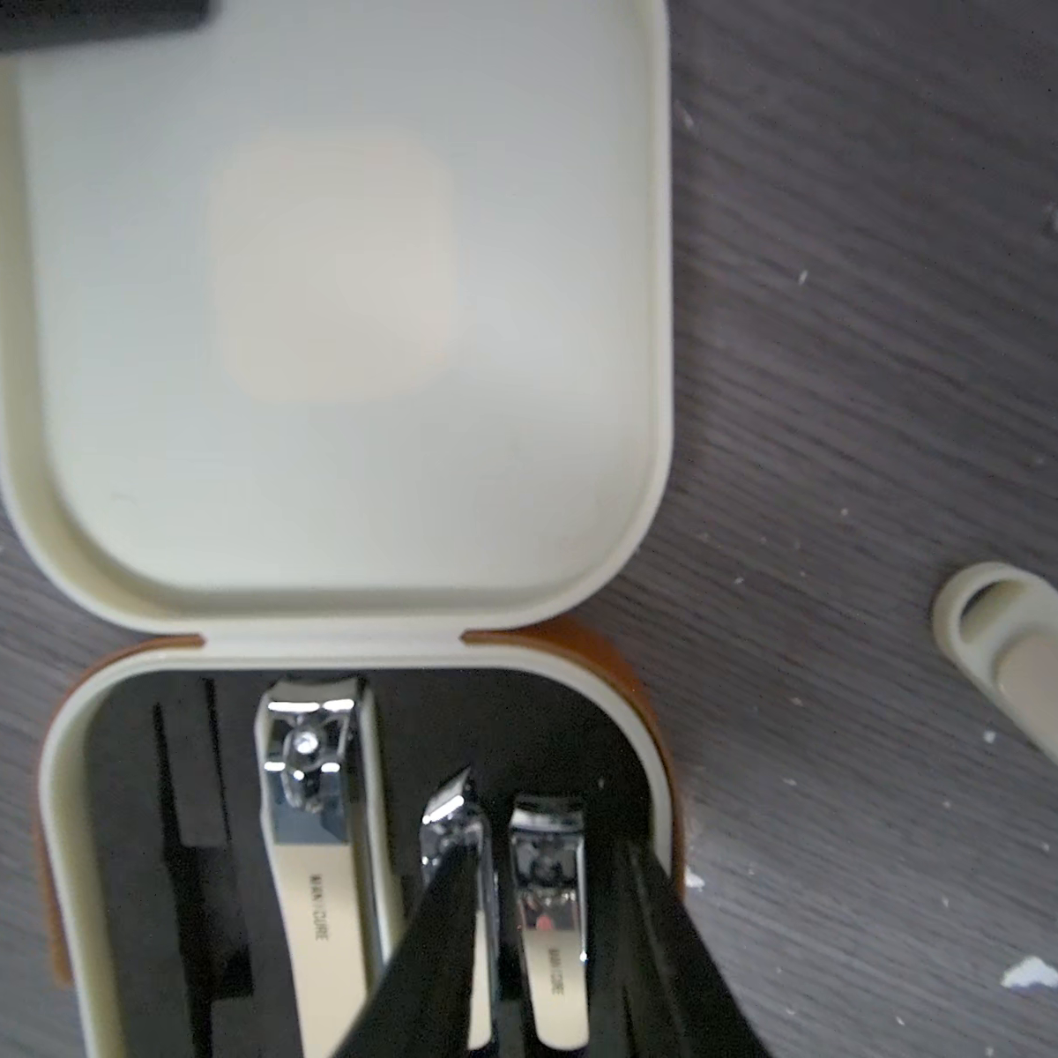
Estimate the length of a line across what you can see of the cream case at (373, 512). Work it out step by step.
Actual size ≈ 11.1 cm
Edge pixels: (22, 539), (661, 490)
Apparent size = √((661 − 22)² + (539 − 490)²) = 641 px
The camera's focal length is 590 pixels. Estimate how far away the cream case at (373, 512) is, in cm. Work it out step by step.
Depth = focal length × actual size ÷ apparent size = 590 × 11.1 ÷ 641 = 10.2 cm
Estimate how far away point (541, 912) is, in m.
0.090
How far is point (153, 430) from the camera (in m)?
0.102
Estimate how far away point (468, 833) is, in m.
0.096
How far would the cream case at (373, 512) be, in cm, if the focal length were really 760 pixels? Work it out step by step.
Depth = focal length × actual size ÷ apparent size = 760 × 11.1 ÷ 641 = 13.2 cm
